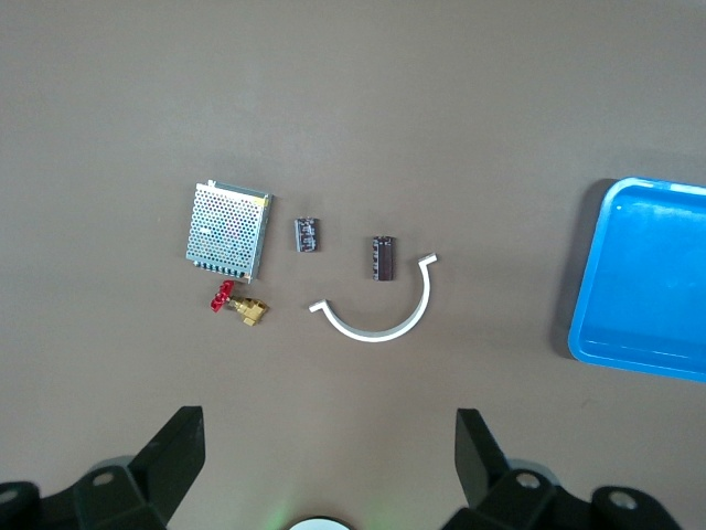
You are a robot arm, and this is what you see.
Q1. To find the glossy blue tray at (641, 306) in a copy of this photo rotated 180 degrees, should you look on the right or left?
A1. left

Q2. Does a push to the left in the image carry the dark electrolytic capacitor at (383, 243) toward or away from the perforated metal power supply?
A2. toward

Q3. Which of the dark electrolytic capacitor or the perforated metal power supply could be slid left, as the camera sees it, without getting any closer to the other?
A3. the perforated metal power supply

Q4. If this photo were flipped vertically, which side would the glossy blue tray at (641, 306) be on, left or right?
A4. right

